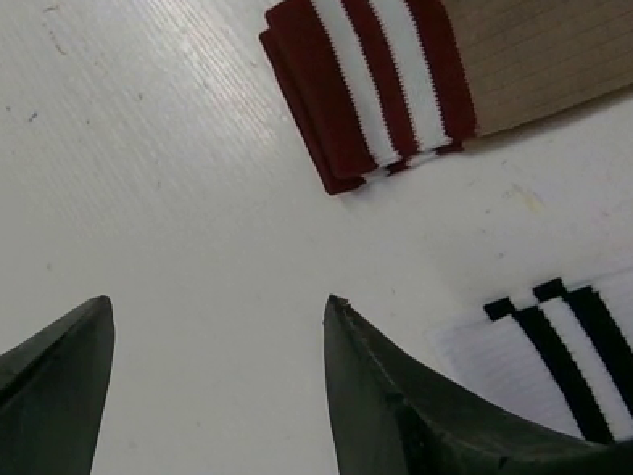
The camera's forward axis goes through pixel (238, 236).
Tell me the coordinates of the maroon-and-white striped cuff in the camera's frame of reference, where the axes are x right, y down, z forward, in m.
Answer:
(0.045, -0.068, 0.228)
